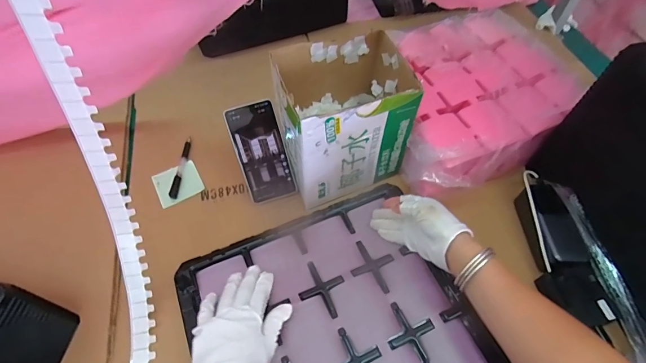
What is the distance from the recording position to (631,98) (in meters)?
0.442

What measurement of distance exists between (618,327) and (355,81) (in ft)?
1.687

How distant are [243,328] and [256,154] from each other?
0.261 meters

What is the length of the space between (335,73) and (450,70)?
0.217 m

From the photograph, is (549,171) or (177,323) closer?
(177,323)

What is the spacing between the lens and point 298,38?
0.870 meters

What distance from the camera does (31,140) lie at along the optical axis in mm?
723

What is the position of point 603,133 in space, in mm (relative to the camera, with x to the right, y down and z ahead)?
(387, -66, 488)

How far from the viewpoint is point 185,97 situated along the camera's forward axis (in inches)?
32.20

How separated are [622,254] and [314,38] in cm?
73.5

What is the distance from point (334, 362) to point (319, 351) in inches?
0.89

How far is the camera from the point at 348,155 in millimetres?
529

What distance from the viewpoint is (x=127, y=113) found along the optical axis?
717 millimetres

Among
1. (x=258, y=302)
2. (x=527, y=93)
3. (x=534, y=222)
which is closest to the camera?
(x=258, y=302)

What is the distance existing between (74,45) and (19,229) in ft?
1.480

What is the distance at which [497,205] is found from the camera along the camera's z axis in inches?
24.86

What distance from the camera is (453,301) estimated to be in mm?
501

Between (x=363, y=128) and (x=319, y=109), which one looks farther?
(x=319, y=109)

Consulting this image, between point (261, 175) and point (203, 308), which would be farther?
point (261, 175)

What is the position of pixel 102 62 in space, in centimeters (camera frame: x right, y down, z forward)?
(-34.3, -18.6, 55.1)

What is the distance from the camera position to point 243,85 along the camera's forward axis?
0.867 metres

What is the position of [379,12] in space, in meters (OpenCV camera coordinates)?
(0.151, -0.455, 0.950)

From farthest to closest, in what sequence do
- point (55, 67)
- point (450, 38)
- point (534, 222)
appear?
point (450, 38), point (534, 222), point (55, 67)
